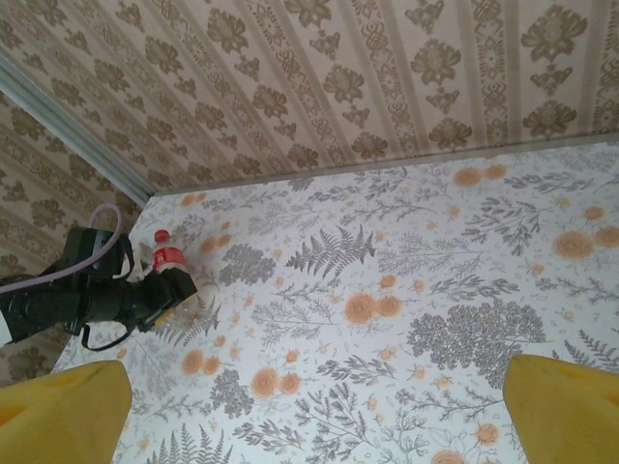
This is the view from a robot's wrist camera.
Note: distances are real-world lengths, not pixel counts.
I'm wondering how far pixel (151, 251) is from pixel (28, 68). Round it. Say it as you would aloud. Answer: forty-three centimetres
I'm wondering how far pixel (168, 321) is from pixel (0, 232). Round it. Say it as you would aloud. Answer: thirty-nine centimetres
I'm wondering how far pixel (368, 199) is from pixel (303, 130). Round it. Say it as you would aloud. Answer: eighteen centimetres
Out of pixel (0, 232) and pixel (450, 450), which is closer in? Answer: pixel (450, 450)
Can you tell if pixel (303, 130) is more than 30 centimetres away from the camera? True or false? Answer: true
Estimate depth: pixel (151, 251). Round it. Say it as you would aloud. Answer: seventy-nine centimetres
